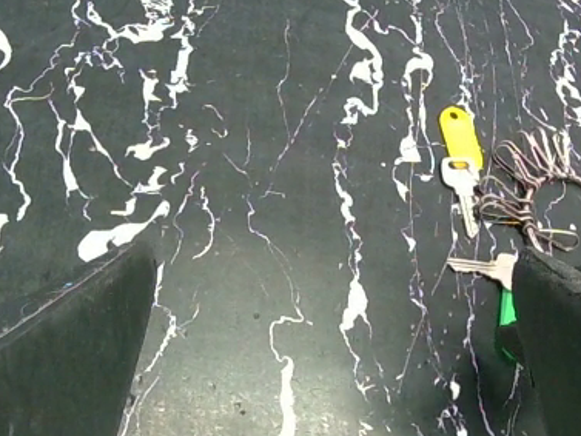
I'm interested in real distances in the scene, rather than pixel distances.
pixel (188, 239) → pixel (319, 276) length ... 7.0 centimetres
pixel (497, 291) → pixel (362, 201) length ... 9.5 centimetres
pixel (529, 322) → pixel (364, 120) length ... 25.2 centimetres
